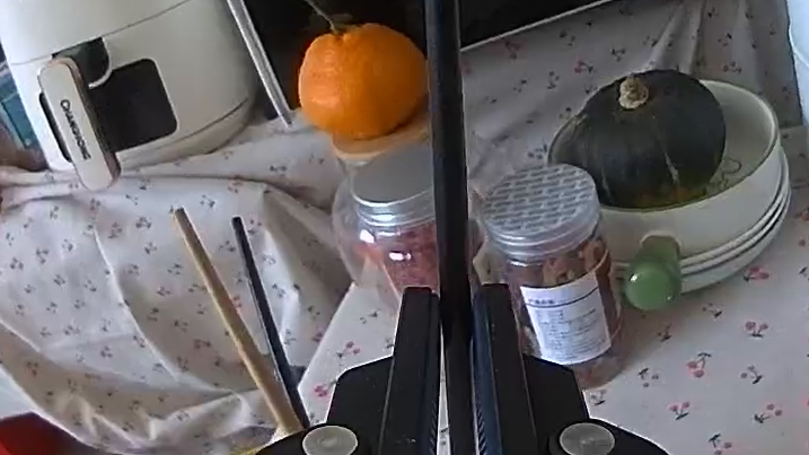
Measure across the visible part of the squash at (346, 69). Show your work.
Real span ≈ 7.0 cm
Edges: (324, 130), (364, 24)
Span in pixels = √((364 - 324)² + (130 - 24)²) = 113 px
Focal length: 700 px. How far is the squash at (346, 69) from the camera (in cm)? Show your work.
Distance from the camera = focal length × real span / span in pixels = 700 × 7.0 / 113 = 43.4 cm
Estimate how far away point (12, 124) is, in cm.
63.9
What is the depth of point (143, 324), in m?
0.578
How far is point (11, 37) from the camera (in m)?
0.545
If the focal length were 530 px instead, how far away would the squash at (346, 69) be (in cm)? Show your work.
Distance from the camera = focal length × real span / span in pixels = 530 × 7.0 / 113 = 32.8 cm
